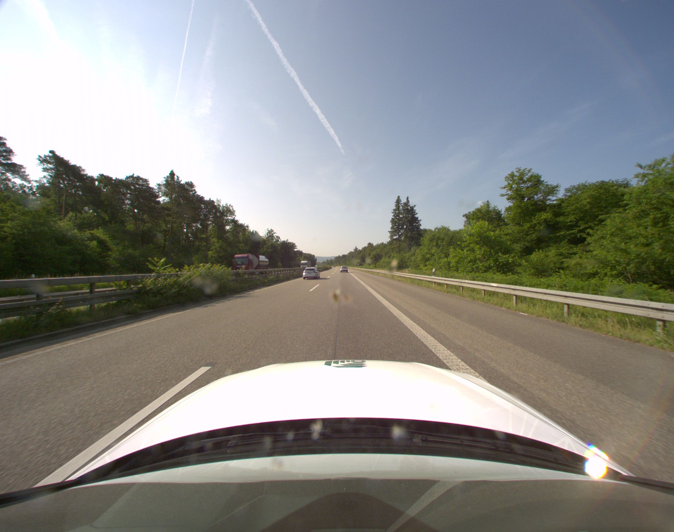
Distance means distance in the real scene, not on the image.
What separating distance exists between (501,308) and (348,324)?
5.72 m

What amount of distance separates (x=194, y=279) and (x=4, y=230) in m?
31.3

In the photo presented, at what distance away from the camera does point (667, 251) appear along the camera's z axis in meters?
11.3

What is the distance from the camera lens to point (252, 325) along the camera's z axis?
6.74 meters

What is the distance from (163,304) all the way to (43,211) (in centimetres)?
3524

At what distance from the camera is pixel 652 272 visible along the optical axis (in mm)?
14352

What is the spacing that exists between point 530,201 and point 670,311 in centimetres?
3648

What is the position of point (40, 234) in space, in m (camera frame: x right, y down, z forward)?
(-32.11, -3.16, 26.87)

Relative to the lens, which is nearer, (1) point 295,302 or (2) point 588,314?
(2) point 588,314

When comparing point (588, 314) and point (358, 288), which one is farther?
point (358, 288)

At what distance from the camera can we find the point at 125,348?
4.96 meters

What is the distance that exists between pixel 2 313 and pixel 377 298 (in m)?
11.2

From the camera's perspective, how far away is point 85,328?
6.47 metres

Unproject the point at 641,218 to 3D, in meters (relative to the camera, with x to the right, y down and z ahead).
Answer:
(16.46, -2.48, 13.83)

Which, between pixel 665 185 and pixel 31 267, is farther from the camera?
pixel 31 267

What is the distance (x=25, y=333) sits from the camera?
17.8 feet

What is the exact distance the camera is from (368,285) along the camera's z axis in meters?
20.5

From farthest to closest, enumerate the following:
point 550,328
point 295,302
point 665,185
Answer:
point 665,185 > point 295,302 > point 550,328

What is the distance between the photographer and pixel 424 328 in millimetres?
6125

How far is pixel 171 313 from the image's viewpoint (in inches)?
357

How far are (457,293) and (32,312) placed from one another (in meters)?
14.9

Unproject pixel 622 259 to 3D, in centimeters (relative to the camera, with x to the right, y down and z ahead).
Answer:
(1409, -26, 1265)

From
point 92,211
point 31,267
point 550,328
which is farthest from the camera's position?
point 92,211
